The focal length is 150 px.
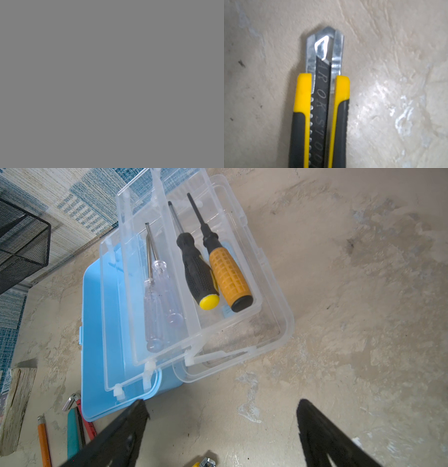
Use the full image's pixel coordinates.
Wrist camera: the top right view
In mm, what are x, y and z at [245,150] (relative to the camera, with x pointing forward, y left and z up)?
(84, 56, -38)

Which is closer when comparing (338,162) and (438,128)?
(338,162)

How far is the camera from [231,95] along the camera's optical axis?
0.263 feet

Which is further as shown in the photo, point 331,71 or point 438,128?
point 438,128

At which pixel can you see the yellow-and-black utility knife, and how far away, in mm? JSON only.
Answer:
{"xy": [319, 119], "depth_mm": 82}

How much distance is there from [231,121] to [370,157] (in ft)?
0.290

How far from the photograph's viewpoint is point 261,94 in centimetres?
8.3

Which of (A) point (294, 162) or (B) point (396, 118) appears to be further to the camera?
(B) point (396, 118)

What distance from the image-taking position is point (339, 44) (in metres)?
0.084

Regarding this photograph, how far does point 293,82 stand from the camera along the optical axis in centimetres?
8.6

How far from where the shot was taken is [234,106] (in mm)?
81

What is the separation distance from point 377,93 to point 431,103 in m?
0.036

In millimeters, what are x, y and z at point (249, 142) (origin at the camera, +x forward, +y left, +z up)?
(84, 53, -33)

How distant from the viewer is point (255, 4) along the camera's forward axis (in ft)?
0.260

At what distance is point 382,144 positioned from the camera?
10.0cm

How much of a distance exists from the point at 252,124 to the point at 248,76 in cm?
2.6

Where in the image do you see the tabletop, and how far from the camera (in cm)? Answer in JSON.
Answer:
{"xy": [437, 84], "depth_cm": 10.3}

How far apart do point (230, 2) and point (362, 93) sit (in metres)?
0.086

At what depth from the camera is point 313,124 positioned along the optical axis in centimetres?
8.1
